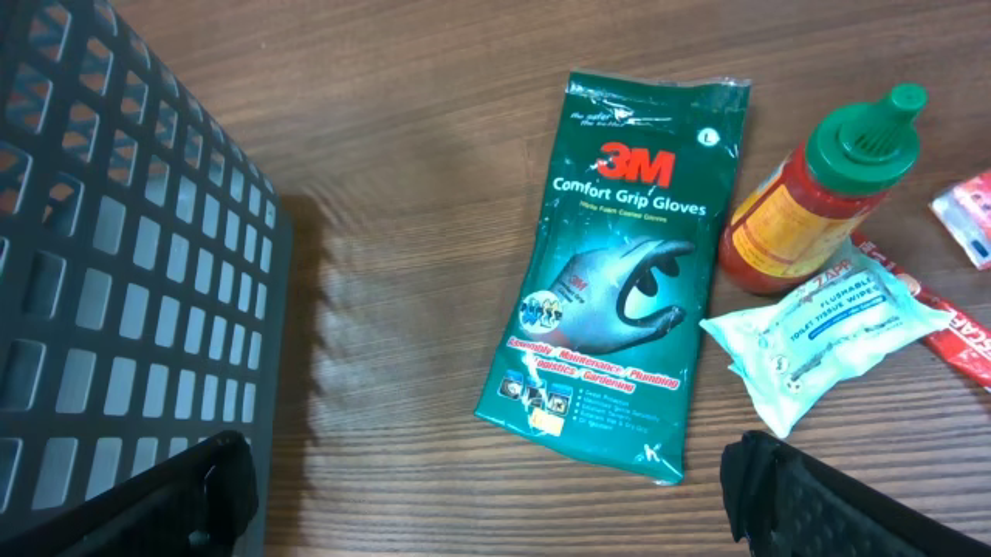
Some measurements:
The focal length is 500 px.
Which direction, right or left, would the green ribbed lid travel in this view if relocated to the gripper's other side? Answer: left
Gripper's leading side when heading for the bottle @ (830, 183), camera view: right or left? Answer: right
